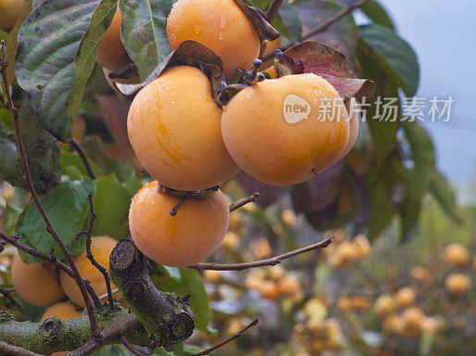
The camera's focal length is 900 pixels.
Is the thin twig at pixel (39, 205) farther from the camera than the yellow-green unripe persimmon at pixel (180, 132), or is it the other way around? The thin twig
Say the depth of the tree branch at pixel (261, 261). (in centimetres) 60.7 centimetres
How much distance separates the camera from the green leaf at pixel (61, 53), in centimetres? 60.0 centimetres
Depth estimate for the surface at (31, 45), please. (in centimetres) 59.4 centimetres
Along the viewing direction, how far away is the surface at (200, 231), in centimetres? 55.8 centimetres
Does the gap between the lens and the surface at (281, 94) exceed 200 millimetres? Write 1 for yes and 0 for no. 1
